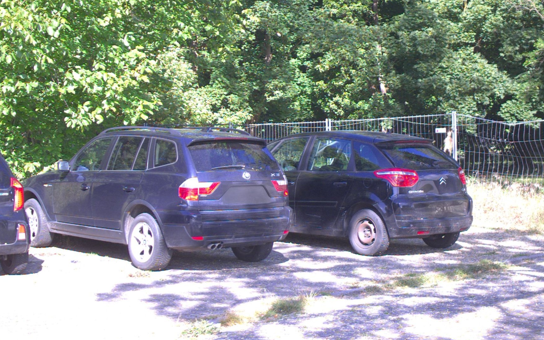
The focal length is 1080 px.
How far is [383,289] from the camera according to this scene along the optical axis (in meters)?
11.5

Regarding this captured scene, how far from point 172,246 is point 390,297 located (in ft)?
8.75

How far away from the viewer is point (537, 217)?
63.3 ft

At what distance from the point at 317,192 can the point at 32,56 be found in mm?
5926

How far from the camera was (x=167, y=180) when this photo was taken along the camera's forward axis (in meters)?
12.5

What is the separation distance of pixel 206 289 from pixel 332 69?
29098mm

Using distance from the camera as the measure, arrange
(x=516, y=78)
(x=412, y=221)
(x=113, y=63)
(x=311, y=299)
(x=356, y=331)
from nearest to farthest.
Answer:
(x=356, y=331), (x=311, y=299), (x=412, y=221), (x=113, y=63), (x=516, y=78)

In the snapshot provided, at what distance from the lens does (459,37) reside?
3799 cm

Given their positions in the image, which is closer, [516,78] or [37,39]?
[37,39]

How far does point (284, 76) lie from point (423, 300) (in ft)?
90.7

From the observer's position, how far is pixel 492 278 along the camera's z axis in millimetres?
12735

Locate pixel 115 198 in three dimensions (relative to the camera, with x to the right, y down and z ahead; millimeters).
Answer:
(-1916, 351, 13222)

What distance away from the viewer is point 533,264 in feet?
46.7

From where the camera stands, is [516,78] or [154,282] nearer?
[154,282]

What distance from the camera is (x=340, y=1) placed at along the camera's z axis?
39.2 meters

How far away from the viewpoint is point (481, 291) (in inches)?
452

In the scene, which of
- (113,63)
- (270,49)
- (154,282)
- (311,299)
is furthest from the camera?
(270,49)

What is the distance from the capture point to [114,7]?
19.2 metres

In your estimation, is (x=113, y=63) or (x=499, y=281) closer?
(x=499, y=281)

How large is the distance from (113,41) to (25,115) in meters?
2.27

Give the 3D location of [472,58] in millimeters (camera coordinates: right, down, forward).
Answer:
(7075, -3904, 38135)

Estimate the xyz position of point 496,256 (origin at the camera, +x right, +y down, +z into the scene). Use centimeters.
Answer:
(307, 117, 1478)

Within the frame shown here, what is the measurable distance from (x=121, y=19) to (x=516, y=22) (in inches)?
872
